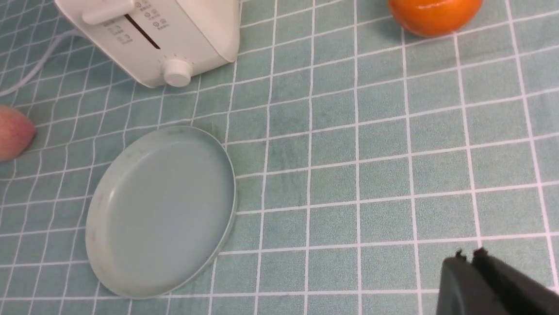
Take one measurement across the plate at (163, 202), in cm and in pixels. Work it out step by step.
True size ≈ 19.2 cm
Edges: (112, 291), (210, 134)
Size in the image = √((210 − 112)² + (291 − 134)²) = 185 px
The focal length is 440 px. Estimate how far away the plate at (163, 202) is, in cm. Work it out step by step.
Distance = focal length × true size ÷ size in the image = 440 × 19.2 ÷ 185 = 45.7 cm
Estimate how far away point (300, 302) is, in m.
0.387
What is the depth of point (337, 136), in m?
0.432
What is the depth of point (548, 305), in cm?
8.9
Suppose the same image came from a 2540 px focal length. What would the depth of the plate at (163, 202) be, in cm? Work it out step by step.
Distance = focal length × true size ÷ size in the image = 2540 × 19.2 ÷ 185 = 263.6 cm
